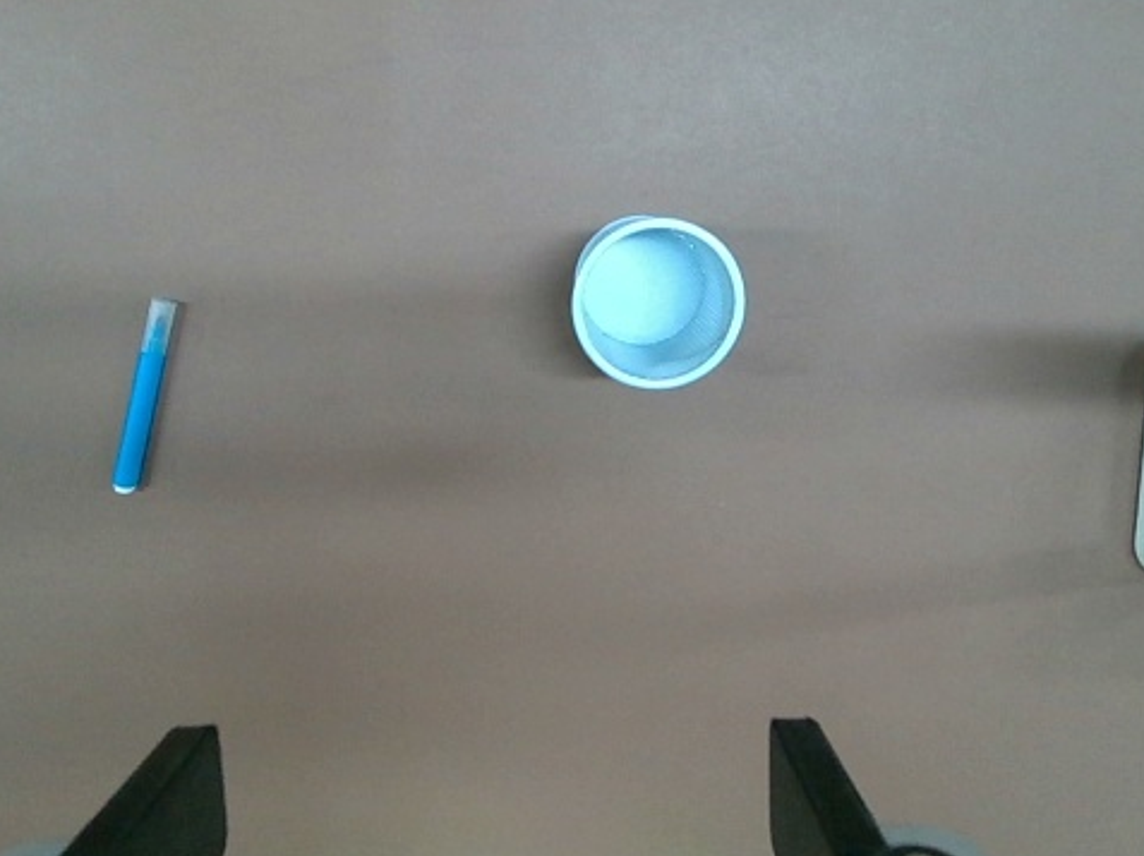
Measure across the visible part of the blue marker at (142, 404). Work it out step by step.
Real size ≈ 13.1 cm
Edge pixels: (124, 493), (165, 299)
Apparent size = √((165 − 124)² + (493 − 299)²) = 198 px
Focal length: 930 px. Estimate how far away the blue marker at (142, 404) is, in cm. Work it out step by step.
Depth = focal length × real size / apparent size = 930 × 13.1 / 198 = 61.5 cm
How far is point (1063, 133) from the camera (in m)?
0.547
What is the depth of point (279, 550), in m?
0.623
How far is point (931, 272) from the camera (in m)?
0.569
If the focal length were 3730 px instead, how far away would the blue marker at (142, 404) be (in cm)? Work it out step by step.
Depth = focal length × real size / apparent size = 3730 × 13.1 / 198 = 246.8 cm
